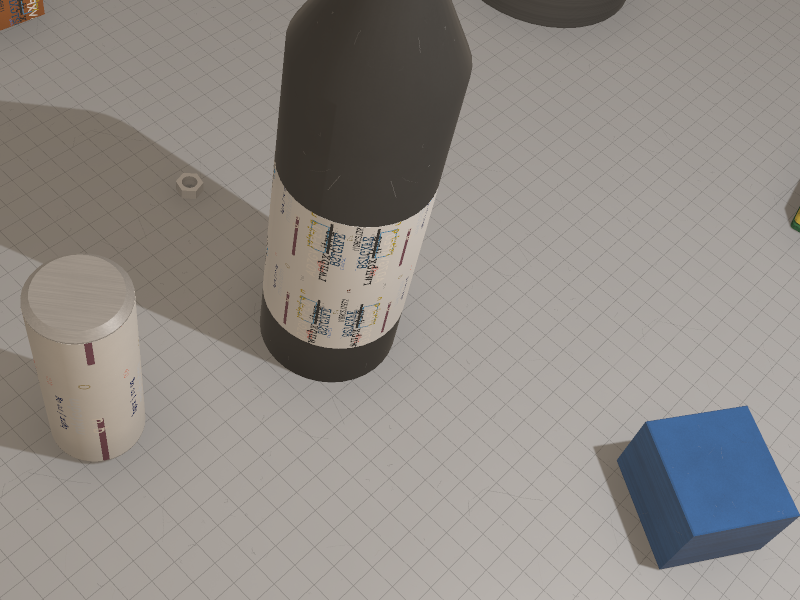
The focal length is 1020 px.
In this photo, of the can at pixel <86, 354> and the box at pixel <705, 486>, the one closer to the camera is the can.
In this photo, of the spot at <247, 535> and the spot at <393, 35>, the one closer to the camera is the spot at <393, 35>.
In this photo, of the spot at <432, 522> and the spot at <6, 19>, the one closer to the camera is the spot at <432, 522>.
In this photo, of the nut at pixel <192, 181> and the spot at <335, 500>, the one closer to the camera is the spot at <335, 500>.
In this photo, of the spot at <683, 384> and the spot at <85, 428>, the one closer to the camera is the spot at <85, 428>.
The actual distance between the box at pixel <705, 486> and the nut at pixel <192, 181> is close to 0.39 m.
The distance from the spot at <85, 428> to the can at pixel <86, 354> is 0.08 m.
